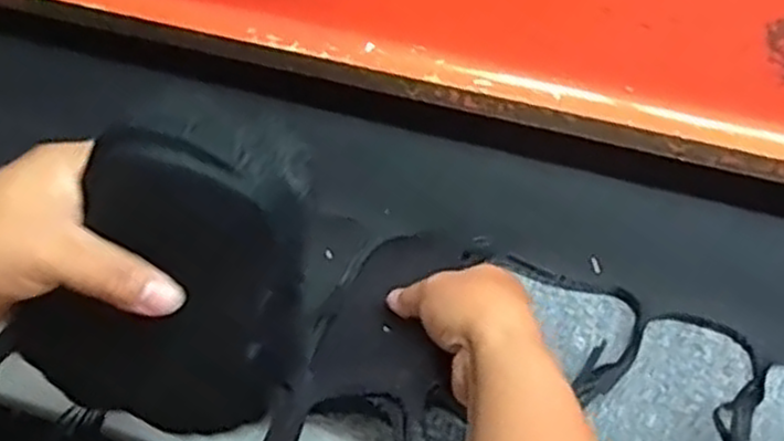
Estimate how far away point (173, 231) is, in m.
0.368
